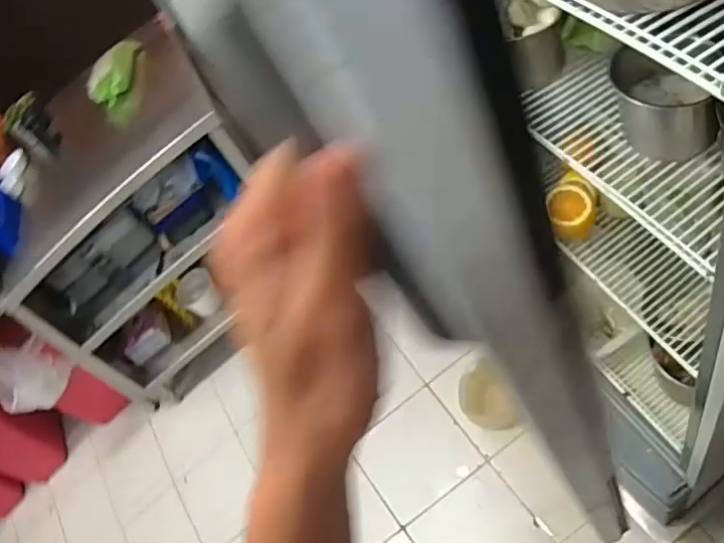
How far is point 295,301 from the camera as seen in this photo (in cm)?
20.5

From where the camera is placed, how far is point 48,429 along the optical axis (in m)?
2.038

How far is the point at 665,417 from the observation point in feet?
3.099

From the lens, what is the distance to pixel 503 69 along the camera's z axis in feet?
0.553

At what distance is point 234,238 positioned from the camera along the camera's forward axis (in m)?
0.215

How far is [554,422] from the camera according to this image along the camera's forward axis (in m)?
0.391

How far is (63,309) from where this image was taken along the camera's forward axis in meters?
1.632
